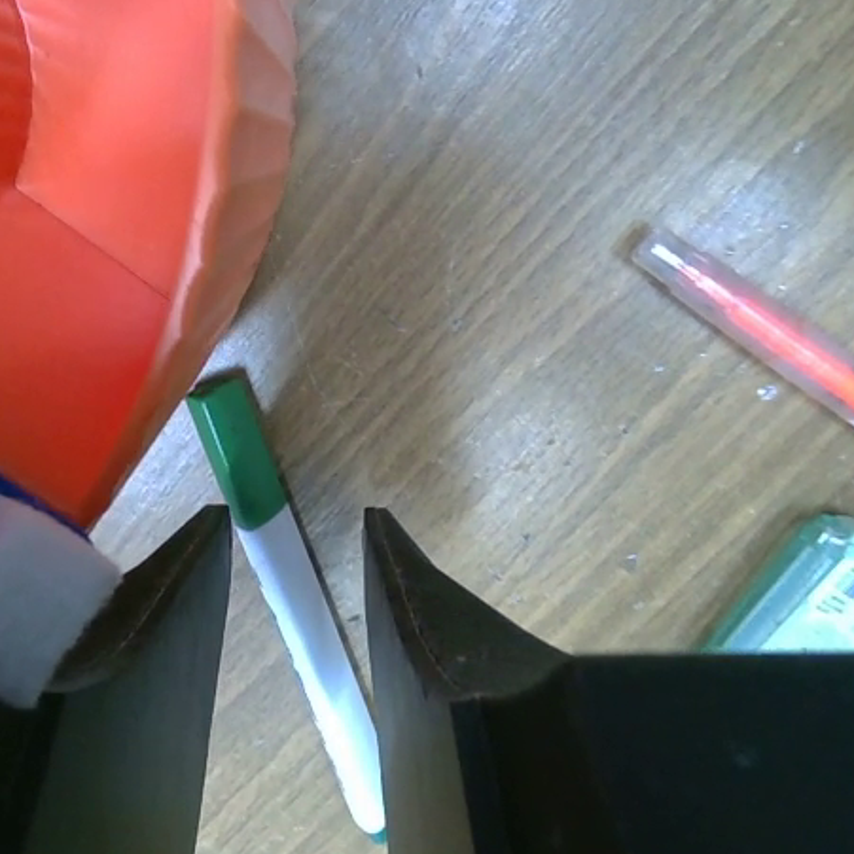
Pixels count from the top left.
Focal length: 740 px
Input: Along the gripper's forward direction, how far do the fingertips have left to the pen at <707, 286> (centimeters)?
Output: 3 cm
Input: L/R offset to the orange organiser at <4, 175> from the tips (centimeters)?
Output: Left 6 cm
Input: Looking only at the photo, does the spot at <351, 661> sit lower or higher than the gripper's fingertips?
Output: Lower
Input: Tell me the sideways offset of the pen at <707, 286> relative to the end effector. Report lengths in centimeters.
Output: Right 8 cm
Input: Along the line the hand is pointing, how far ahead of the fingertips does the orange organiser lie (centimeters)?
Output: 5 cm
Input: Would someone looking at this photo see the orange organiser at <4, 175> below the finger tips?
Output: No
